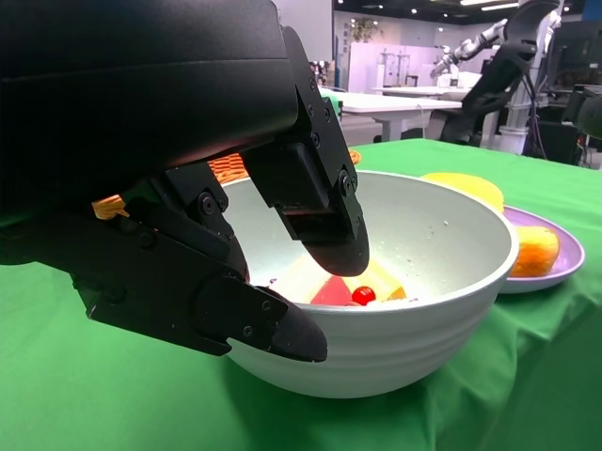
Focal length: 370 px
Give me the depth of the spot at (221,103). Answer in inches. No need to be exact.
Approximately 3 inches.
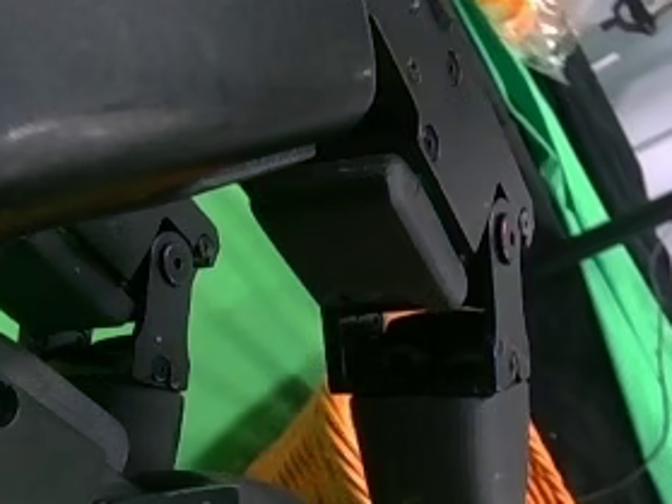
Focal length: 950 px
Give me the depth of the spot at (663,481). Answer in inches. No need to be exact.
Approximately 35 inches.
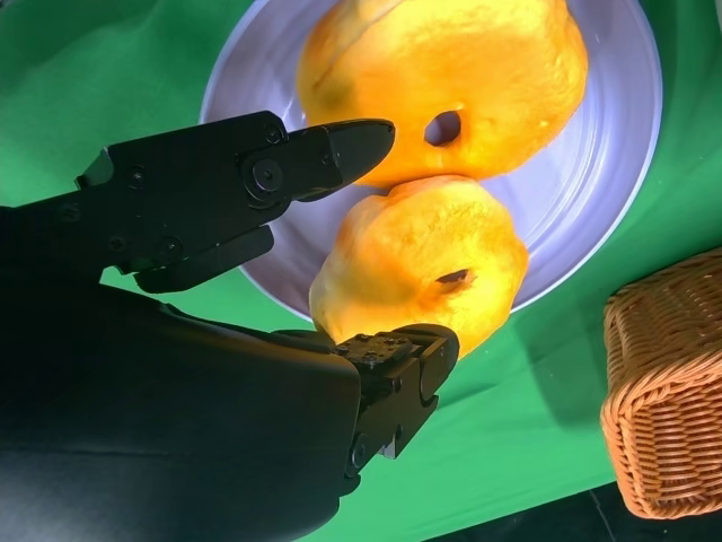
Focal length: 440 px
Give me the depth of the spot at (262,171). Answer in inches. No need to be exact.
Approximately 4 inches.
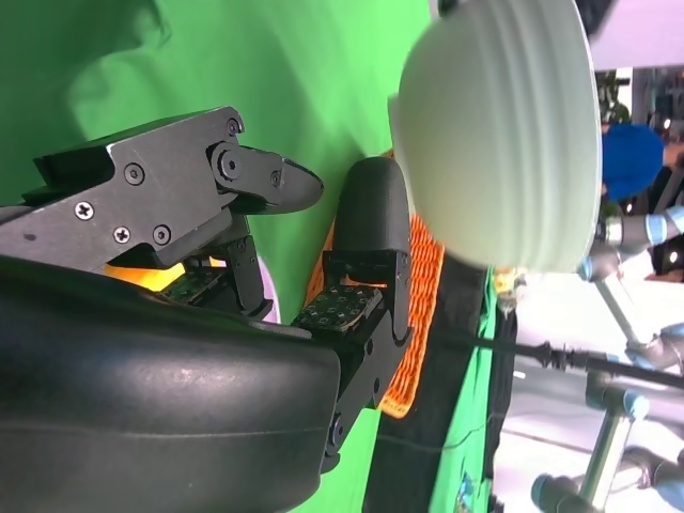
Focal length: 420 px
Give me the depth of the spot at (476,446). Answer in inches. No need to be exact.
Approximately 38 inches.
